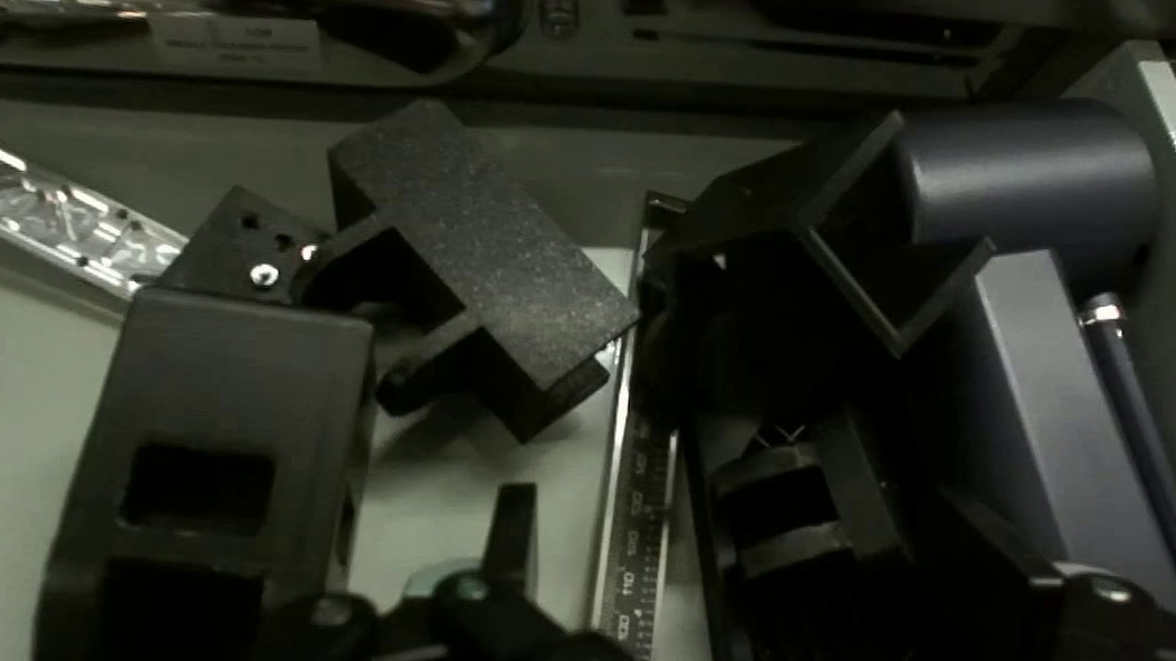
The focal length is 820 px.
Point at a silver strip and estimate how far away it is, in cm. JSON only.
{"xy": [58, 219], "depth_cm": 19.4}
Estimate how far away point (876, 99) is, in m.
0.257
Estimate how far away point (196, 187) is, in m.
0.213
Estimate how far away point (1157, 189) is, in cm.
20.7
